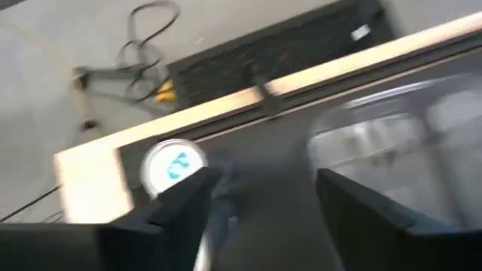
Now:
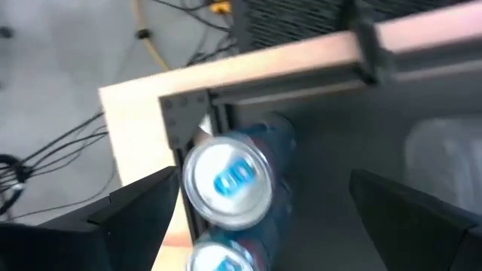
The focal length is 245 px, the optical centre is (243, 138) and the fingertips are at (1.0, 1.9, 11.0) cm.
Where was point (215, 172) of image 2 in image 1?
[168, 164]
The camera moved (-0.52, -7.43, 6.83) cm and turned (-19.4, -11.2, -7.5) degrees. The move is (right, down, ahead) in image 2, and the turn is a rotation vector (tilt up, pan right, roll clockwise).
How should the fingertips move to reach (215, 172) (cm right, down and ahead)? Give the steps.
Same point in image 1: (168, 164)
Lens distortion: small
Without the rotation = (168, 164) rotated by (19.4, 11.2, 7.5) degrees = (220, 74)
Shift in y = 74 - 172 = -98 px
Pixels from centre = 74 - 138 = -64 px
Depth = (focal length × move down - pixels from centre × move ahead) / shift = (245 × (-7.43) - (-64) × 6.83) / (-98) = (-1820.35 - (-437.12)) / (-98) = -1383.23 / (-98) = 14.1 cm
Right of the camera = (x - centre x) × depth / focal length = (215 - 243) × 14.1 / 245 = -1.6 cm
Down from the camera = (y - centre y) × depth / focal length = (172 - 138) × 14.1 / 245 = 2.0 cm
From the fingertips = (right, down, depth) - fingertips = (-1.6, 2.0, 14.1) - (1.0, 1.9, 11.0) = (-2.6, 0.1, 3.1) cm
Is that point where the fingertips would close? no
